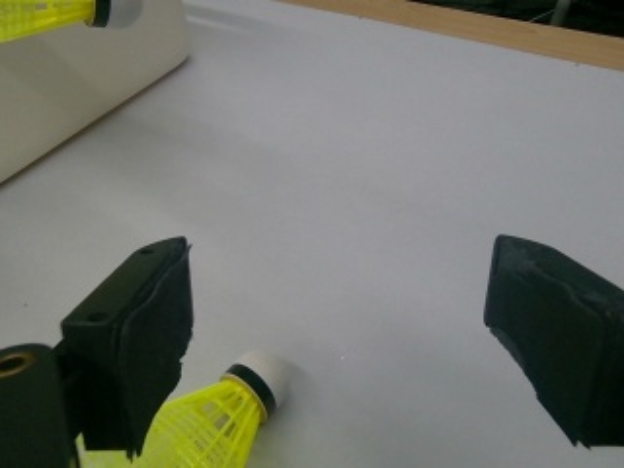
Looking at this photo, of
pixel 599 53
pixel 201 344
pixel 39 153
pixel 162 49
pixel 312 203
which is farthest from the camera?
pixel 599 53

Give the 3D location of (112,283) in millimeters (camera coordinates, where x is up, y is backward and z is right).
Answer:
(-9, -76, -36)

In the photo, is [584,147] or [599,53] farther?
[599,53]

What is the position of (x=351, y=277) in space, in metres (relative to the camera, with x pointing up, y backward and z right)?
(-0.024, -0.228, 0.021)

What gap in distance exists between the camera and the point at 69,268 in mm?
245

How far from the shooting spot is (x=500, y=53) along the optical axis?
14.26 inches

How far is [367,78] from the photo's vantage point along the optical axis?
35.1 centimetres

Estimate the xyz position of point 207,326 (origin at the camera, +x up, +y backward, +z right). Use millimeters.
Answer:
(-47, -215, -53)

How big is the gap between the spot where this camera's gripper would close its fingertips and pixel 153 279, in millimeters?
50

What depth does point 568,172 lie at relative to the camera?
267mm

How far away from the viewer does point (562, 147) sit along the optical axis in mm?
282

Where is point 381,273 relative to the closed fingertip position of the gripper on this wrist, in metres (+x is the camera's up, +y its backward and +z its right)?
(-0.015, -0.115, 0.030)

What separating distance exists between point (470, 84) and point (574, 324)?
30.5 centimetres

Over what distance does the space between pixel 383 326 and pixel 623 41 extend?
1.259ft

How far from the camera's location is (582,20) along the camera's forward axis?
1.564 metres

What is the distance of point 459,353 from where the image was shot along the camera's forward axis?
0.646 feet

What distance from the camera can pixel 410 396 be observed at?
0.611ft

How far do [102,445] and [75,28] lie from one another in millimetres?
310

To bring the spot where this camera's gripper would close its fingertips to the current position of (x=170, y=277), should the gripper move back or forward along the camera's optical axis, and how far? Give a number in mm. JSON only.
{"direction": "back", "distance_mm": 30}

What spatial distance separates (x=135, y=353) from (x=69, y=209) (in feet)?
0.818

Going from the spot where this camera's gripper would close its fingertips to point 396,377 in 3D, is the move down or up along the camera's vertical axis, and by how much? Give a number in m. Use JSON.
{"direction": "down", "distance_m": 0.058}

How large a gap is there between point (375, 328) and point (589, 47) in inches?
14.23

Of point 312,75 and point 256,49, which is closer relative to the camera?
point 312,75

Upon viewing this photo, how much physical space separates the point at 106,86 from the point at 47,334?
0.200 meters

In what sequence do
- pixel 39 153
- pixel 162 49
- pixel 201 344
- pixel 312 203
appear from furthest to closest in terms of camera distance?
pixel 162 49 → pixel 39 153 → pixel 312 203 → pixel 201 344

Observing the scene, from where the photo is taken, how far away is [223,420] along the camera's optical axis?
160 millimetres
